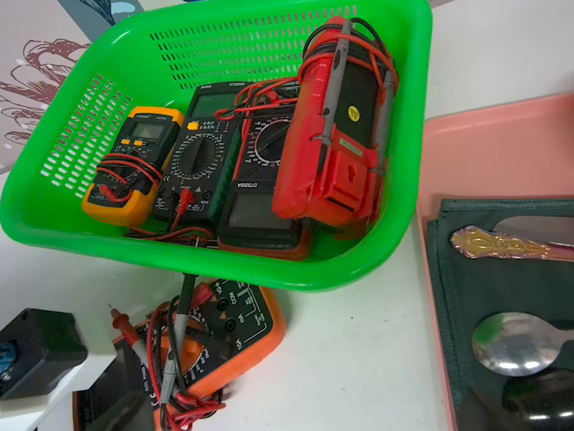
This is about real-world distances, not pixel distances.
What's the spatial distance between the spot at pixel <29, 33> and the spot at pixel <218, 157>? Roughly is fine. 0.33 m
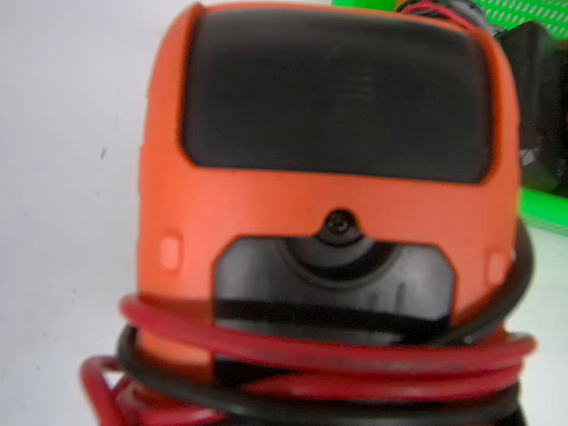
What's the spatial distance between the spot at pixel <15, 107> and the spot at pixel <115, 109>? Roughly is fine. 0.09 m
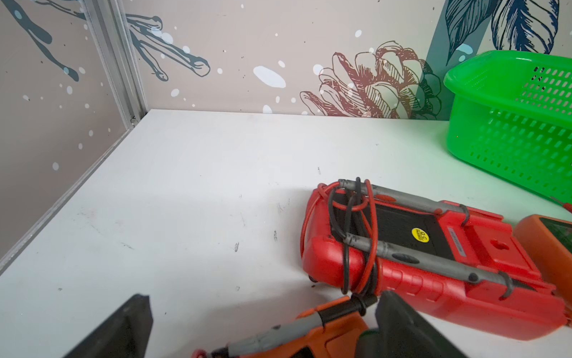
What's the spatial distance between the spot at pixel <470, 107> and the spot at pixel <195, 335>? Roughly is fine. 0.37 m
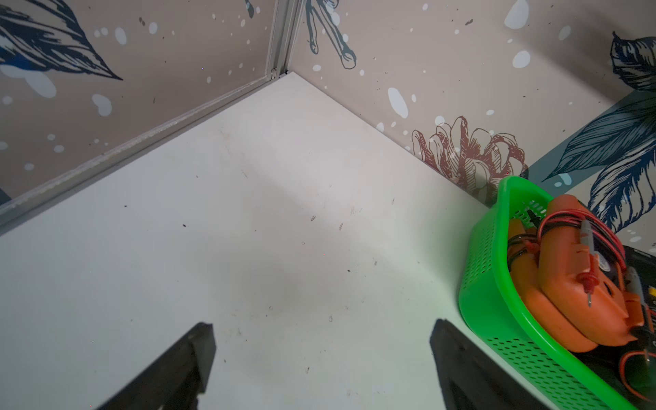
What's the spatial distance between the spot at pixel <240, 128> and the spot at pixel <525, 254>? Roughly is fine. 0.41 m
